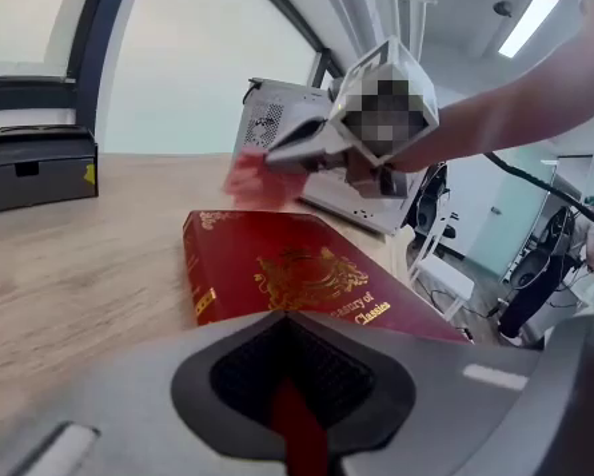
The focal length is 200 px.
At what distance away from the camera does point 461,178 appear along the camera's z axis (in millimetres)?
2774

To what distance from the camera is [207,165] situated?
0.524 meters

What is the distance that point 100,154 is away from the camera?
0.351 m

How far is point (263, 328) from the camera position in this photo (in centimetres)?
9.3

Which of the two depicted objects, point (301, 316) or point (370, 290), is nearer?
point (301, 316)

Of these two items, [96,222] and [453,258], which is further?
[453,258]

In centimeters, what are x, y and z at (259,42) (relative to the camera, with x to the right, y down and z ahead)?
(-22.1, -122.5, 90.9)

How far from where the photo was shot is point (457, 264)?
3.014m

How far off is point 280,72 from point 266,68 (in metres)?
0.187

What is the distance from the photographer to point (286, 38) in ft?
3.467

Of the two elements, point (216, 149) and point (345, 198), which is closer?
point (345, 198)

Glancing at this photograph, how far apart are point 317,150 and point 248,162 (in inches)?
3.90

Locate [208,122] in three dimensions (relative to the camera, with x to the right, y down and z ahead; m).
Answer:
(-0.490, -0.638, 0.947)

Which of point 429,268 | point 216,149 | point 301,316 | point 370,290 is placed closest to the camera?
point 301,316

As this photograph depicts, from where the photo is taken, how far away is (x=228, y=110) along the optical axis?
1.021 metres

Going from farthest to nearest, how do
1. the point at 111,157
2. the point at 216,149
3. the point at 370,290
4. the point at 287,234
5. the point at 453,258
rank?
the point at 453,258 > the point at 216,149 > the point at 111,157 > the point at 287,234 > the point at 370,290

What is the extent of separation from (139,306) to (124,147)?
898 millimetres

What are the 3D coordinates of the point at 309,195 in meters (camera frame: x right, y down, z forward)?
(0.028, -0.094, 0.445)

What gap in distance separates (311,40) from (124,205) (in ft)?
6.403

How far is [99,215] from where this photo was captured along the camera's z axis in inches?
7.48

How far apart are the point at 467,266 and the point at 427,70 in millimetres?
3495

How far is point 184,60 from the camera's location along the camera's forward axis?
639mm

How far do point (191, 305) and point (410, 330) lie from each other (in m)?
0.181
